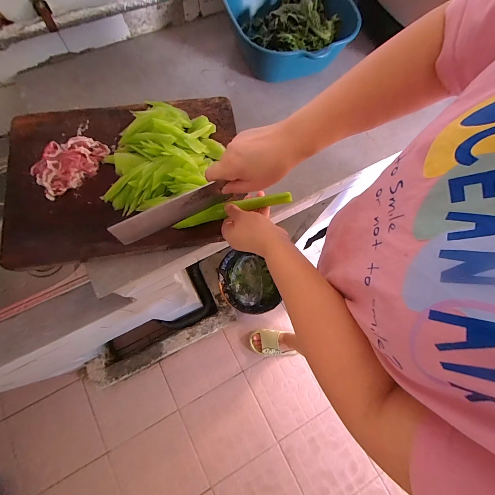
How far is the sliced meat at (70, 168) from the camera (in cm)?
44.5
